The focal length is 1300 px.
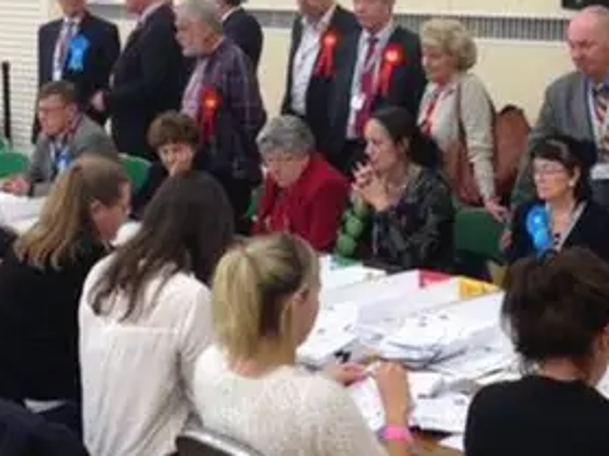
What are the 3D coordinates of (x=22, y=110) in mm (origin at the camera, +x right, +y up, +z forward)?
(-2078, 872, 9625)

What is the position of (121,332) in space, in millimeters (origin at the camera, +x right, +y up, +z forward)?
(-405, -231, 2892)

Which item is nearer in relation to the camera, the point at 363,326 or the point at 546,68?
the point at 363,326

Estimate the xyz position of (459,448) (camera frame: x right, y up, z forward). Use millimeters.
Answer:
(309, -438, 2587)

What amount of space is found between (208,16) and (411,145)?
151 cm

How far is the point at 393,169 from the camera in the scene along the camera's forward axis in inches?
174

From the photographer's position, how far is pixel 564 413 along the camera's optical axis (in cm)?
215

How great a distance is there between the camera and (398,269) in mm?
4233

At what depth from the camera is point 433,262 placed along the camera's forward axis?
430 cm

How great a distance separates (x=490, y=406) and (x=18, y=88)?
7.91 m

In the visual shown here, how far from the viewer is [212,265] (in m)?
3.14

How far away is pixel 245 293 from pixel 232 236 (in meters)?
0.72

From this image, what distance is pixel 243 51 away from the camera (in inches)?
240

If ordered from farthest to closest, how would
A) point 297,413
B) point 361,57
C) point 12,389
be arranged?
point 361,57 → point 12,389 → point 297,413

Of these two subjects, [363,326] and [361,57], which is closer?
[363,326]

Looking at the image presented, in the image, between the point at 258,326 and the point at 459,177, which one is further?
the point at 459,177

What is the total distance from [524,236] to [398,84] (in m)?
1.50

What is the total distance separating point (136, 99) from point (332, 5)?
106 centimetres

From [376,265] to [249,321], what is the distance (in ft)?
5.97

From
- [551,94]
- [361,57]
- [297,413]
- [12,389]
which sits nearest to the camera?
[297,413]

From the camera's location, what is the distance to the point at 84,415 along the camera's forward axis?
304 cm

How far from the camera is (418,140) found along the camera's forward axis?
4.51 m

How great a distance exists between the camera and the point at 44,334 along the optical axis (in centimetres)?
327
